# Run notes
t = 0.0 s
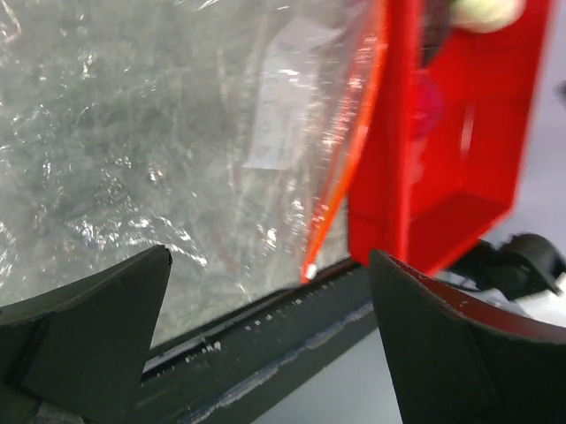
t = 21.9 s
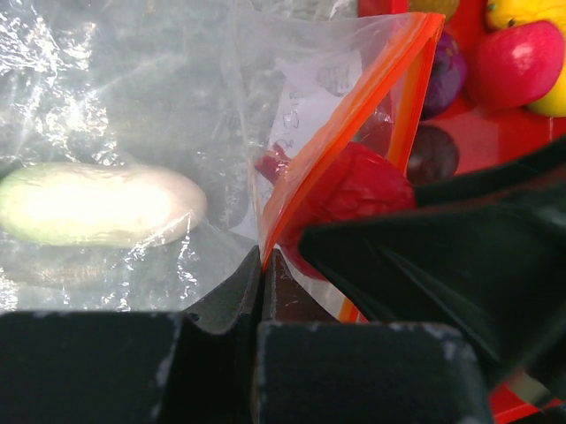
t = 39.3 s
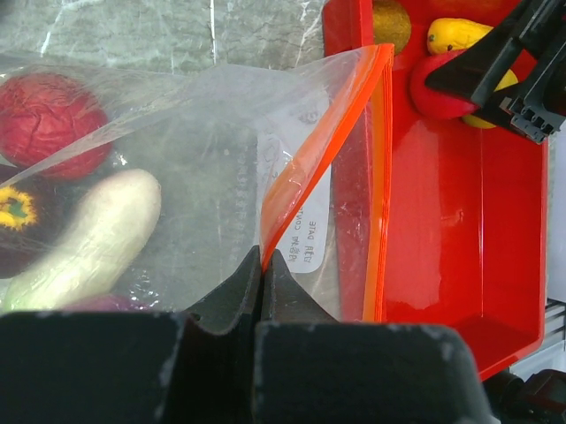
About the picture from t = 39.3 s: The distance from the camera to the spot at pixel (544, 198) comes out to 0.42 m.
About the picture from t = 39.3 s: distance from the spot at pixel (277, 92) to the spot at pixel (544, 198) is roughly 0.36 m
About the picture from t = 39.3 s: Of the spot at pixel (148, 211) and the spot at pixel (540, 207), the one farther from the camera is the spot at pixel (540, 207).
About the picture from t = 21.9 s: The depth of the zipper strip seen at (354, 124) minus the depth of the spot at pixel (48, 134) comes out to -0.12 m.
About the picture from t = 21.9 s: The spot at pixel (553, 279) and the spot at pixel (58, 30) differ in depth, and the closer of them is the spot at pixel (553, 279).
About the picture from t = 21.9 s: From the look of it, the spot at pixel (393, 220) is 0.11 m from the camera.
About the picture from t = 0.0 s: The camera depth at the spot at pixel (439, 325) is 0.08 m.
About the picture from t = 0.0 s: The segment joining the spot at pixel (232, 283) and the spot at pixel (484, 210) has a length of 0.38 m.
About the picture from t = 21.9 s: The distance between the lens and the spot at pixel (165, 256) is 0.28 m.
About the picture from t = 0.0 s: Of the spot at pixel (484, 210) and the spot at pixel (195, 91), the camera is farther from the spot at pixel (484, 210).
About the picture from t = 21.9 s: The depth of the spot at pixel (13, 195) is 0.24 m.
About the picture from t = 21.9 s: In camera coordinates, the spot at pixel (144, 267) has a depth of 0.28 m.
